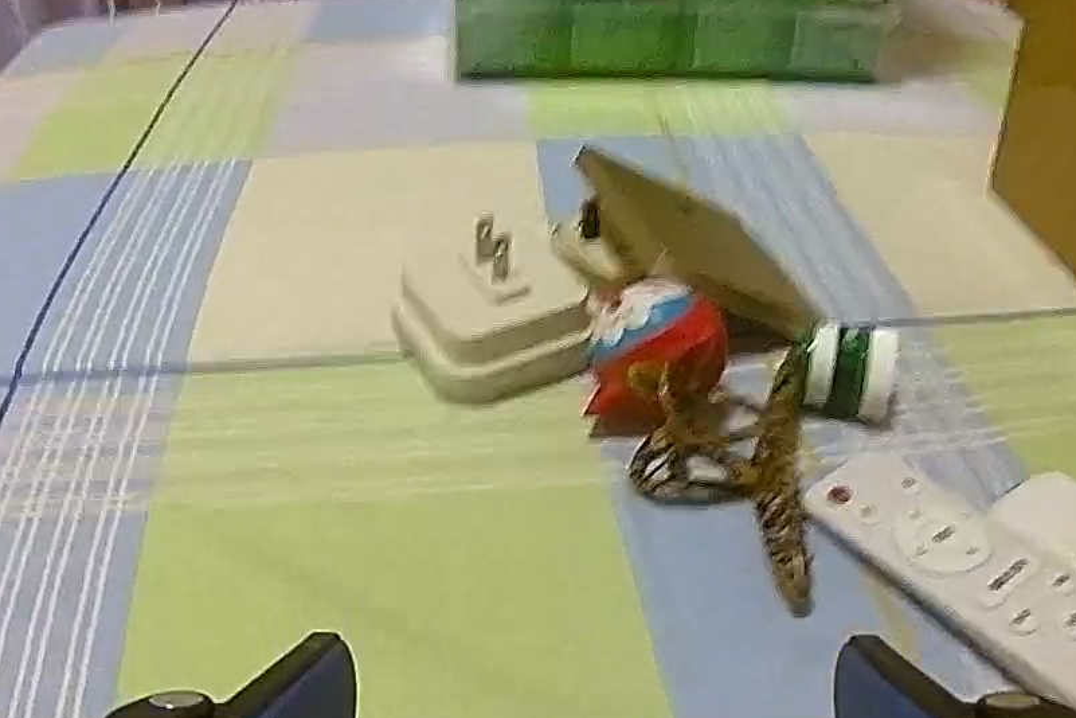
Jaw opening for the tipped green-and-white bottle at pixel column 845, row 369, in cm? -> 3.2 cm
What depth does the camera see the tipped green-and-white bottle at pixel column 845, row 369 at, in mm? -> 333 mm
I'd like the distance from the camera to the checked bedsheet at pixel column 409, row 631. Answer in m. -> 0.267 m
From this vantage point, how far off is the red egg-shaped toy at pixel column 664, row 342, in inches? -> 12.4 in
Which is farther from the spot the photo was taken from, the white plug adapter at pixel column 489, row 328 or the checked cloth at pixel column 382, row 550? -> the white plug adapter
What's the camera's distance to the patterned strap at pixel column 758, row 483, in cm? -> 31.4 cm
